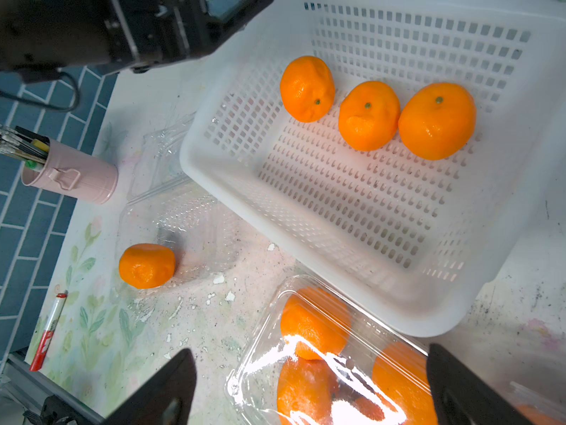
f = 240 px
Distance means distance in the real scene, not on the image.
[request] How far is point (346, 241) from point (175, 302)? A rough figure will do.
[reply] ~303 mm.
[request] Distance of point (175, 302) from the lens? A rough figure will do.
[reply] ~415 mm.
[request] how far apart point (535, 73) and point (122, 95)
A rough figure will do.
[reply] ~834 mm.
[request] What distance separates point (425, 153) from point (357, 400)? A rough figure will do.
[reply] ~246 mm.
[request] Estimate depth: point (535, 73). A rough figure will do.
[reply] ~207 mm.
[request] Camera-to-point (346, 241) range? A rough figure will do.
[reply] ~302 mm.
